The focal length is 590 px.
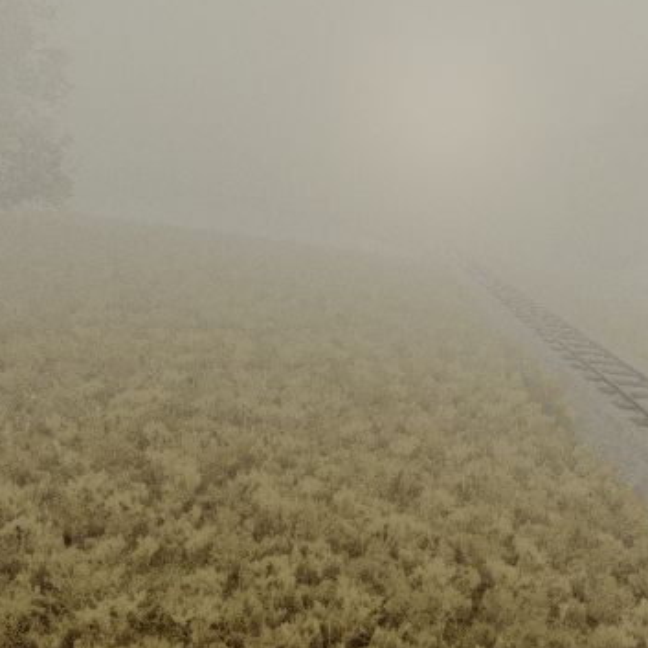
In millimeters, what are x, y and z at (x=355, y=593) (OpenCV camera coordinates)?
(357, 3041, 6311)

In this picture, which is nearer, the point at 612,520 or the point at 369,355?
the point at 612,520

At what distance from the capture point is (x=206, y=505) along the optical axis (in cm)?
903

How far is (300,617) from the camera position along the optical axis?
6365 millimetres

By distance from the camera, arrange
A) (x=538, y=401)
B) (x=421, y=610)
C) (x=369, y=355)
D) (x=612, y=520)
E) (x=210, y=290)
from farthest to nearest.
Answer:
1. (x=210, y=290)
2. (x=369, y=355)
3. (x=538, y=401)
4. (x=612, y=520)
5. (x=421, y=610)

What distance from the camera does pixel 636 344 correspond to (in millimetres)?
22603

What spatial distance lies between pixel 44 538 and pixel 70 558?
646 mm

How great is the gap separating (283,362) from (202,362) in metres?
2.07

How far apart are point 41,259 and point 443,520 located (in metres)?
22.6

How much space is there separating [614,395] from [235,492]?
36.8 ft

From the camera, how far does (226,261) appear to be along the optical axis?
111 ft

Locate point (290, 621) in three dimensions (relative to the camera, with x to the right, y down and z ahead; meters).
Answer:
(-0.38, 3.56, 6.77)

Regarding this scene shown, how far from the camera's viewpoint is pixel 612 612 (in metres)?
6.85

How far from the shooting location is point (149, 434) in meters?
10.6

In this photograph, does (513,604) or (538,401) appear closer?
(513,604)

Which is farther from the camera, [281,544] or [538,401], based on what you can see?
[538,401]

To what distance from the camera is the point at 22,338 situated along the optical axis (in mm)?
15123

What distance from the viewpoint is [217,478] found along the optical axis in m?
9.84

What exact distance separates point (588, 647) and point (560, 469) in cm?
577

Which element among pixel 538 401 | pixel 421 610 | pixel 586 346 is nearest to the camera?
pixel 421 610
